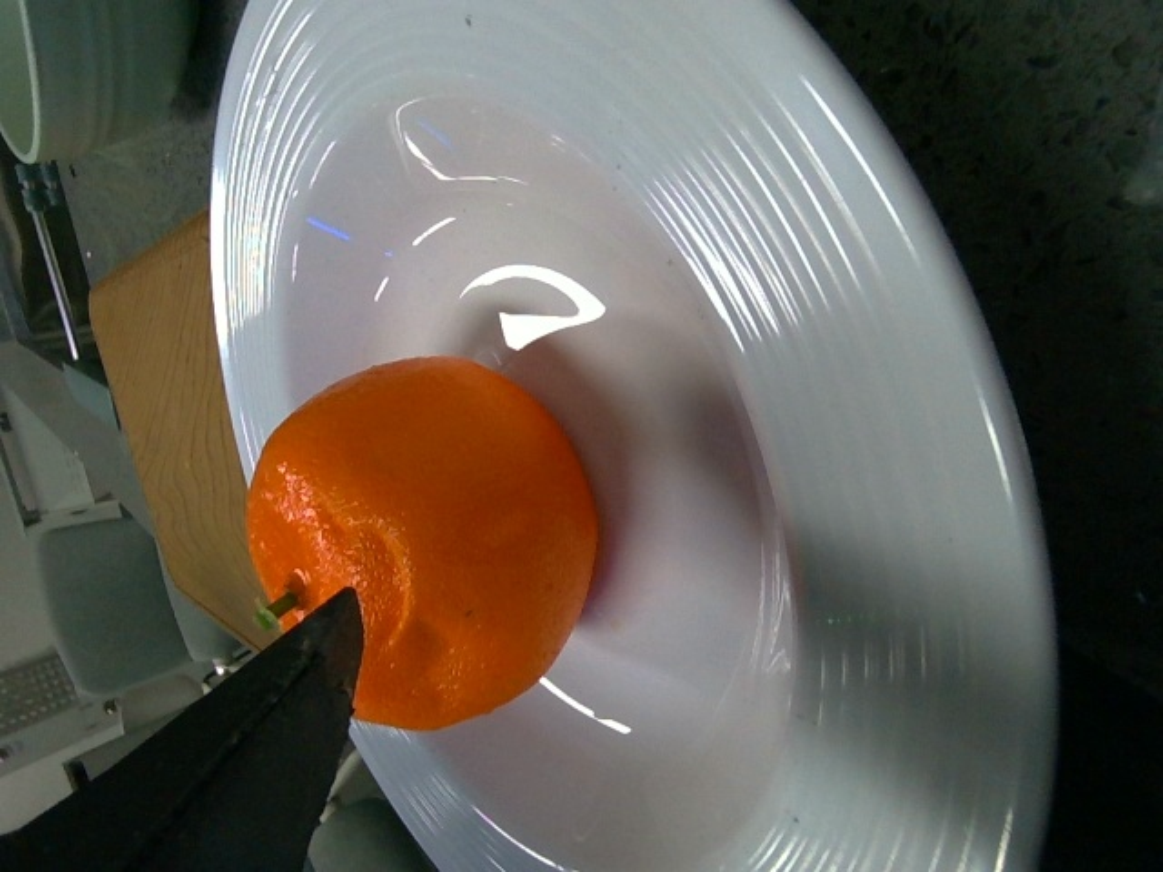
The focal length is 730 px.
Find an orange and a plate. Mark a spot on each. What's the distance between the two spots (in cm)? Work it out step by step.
Orange: pixel (422, 485), depth ≈ 12.1 cm
Plate: pixel (644, 208), depth ≈ 8.9 cm
Gap in the image plane ≈ 5.0 cm
Depth gap = 12.1 − 8.9 = 3.2 cm
Straight-line distance = √(gap in the image plane² + depth gap²) = √(5.0² + 3.2²) = 5.9 cm
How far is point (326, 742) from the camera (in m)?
0.088
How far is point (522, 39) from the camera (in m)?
0.094
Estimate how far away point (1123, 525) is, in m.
0.089
